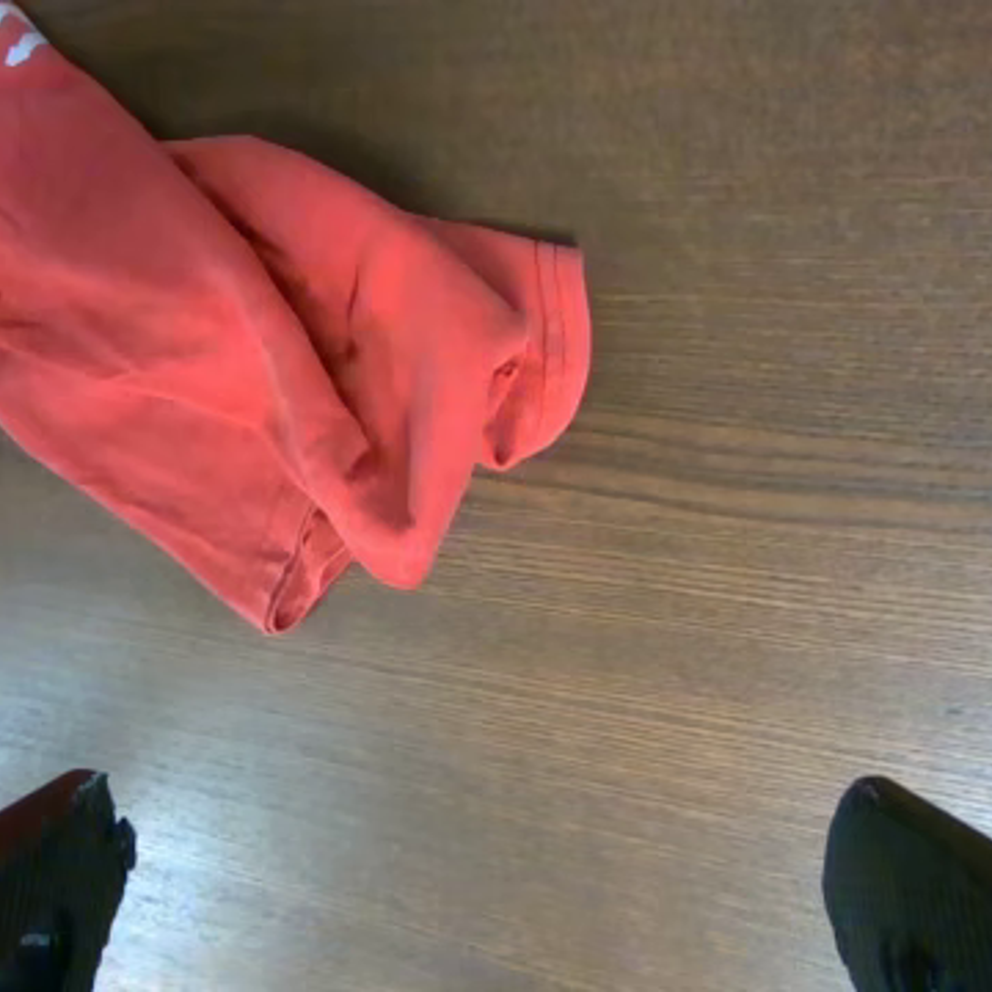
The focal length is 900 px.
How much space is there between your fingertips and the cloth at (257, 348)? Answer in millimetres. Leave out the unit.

248

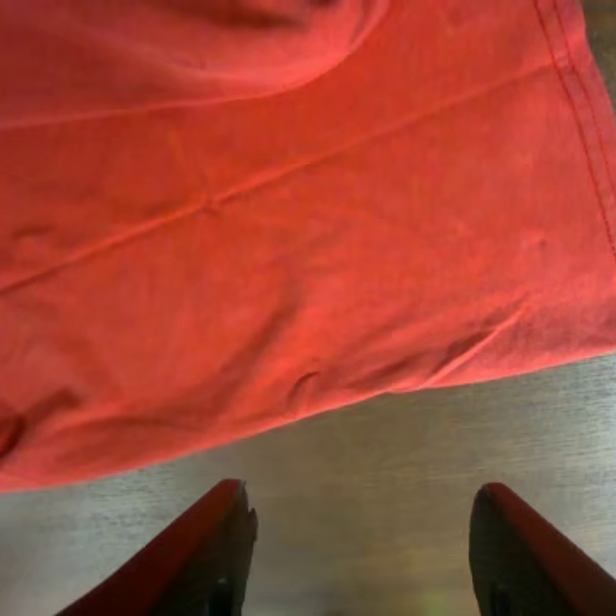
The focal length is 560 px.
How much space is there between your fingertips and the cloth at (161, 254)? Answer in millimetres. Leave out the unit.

199

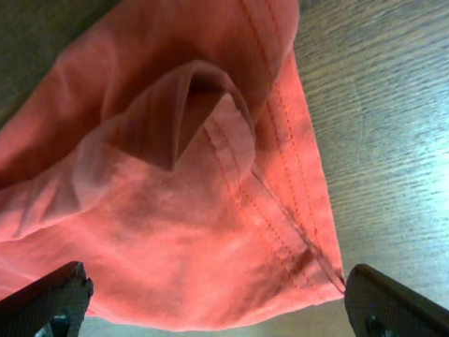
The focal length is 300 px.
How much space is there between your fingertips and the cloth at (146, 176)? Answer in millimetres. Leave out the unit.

58

